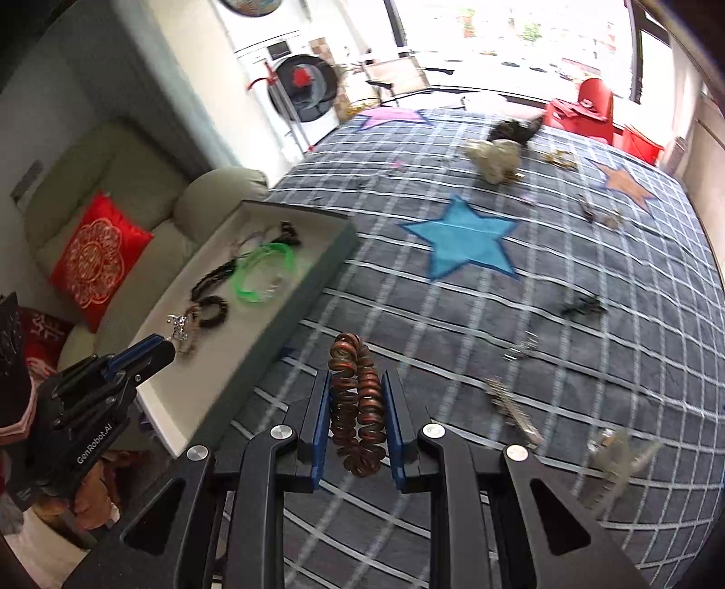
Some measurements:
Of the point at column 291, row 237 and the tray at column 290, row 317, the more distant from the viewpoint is the point at column 291, row 237.
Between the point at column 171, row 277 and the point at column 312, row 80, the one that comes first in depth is the point at column 171, row 277.
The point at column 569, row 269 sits 0.21 m from the camera.
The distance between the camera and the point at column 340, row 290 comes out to 0.27 m.
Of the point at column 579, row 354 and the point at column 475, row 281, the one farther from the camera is the point at column 475, row 281.
